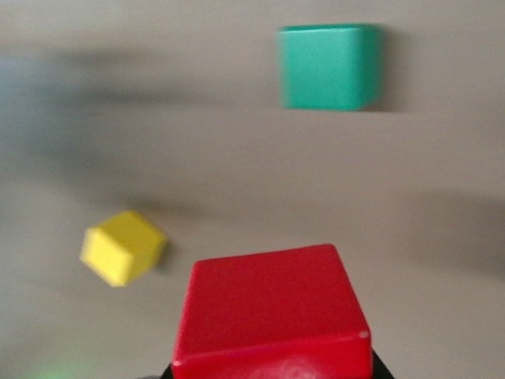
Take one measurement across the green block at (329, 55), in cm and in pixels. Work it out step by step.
Actual span ≈ 4.9 cm
Edge pixels: (329, 25), (329, 109)
Span in pixels = 109 - 25 = 84 px
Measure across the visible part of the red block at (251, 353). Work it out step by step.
Actual span ≈ 5.2 cm
Edge pixels: (174, 353), (371, 353)
Span in pixels = 371 - 174 = 197 px
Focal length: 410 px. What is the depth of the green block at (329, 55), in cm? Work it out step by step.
Depth = focal length × actual span / span in pixels = 410 × 4.9 / 84 = 23.9 cm
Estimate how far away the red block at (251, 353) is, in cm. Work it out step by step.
Depth = focal length × actual span / span in pixels = 410 × 5.2 / 197 = 10.8 cm
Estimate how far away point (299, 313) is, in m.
0.118
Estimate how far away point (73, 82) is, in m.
0.405
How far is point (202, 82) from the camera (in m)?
0.346
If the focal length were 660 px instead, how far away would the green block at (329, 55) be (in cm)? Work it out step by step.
Depth = focal length × actual span / span in pixels = 660 × 4.9 / 84 = 38.5 cm
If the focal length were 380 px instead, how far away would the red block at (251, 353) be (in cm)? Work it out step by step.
Depth = focal length × actual span / span in pixels = 380 × 5.2 / 197 = 10.0 cm
